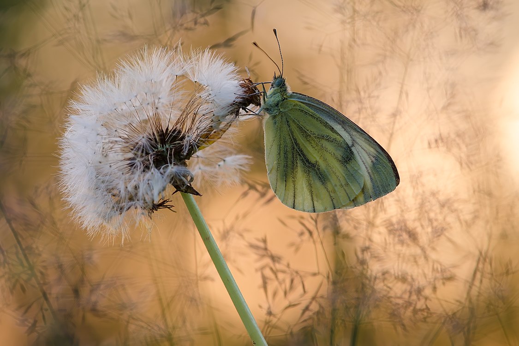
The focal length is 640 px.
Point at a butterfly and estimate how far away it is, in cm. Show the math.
Location: (320, 153)
Endpoints: (253, 43), (372, 200)
Size in pixels = √((372 - 253)² + (200 - 43)²) = 197 px
True size ≈ 3.6 cm
Depth = focal length × true size / size in pixels = 640 × 3.6 / 197 = 11.7 cm
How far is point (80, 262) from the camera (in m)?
0.15
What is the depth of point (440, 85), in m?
0.15
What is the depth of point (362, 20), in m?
0.15
